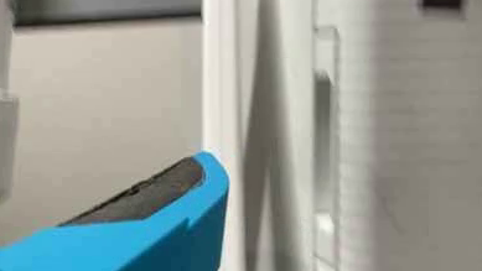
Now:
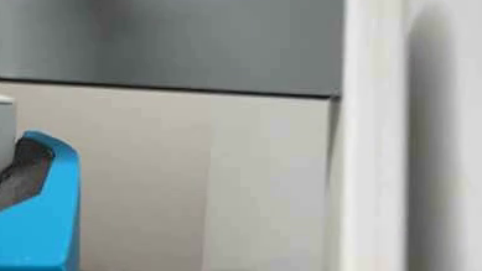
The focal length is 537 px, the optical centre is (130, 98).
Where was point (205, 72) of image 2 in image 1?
[121, 5]
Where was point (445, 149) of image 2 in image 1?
[278, 43]
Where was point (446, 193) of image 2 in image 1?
[281, 71]
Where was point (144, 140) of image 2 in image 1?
[143, 149]
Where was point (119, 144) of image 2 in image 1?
[122, 154]
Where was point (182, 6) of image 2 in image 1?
out of view
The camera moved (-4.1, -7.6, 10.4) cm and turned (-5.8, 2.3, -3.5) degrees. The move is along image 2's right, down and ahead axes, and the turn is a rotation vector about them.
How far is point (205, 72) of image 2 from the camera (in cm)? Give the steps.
Same point in image 1: (121, 5)
Lens distortion: small
Corrected for the turn = (121, 5) rotated by (5.8, -2.3, 3.5) degrees = (106, -53)
Disparity in y = -53 - 72 = -125 px
Pixels from centre = -53 - 98 = -151 px
Depth = (focal length * move down - pixels from centre * move ahead) / disparity = (537 * (-7.6) - (-151) * 10.4) / (-125) = (-4081.2 - (-1570.4)) / (-125) = -2510.8 / (-125) = 20.1 cm
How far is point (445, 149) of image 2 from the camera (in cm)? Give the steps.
Same point in image 1: (278, 43)
Lens distortion: too large to triangulate
Depth by eye ≈ 20.0 cm
